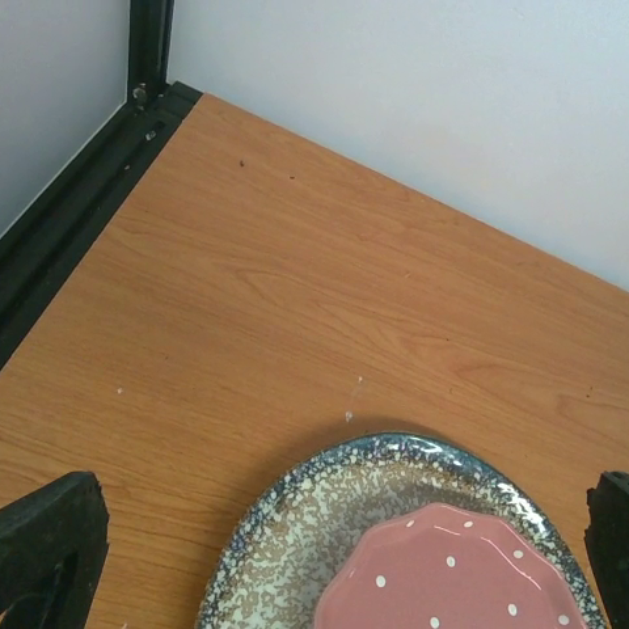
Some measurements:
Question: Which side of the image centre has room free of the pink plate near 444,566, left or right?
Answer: Left.

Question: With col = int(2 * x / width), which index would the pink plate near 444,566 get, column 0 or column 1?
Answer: Column 1.

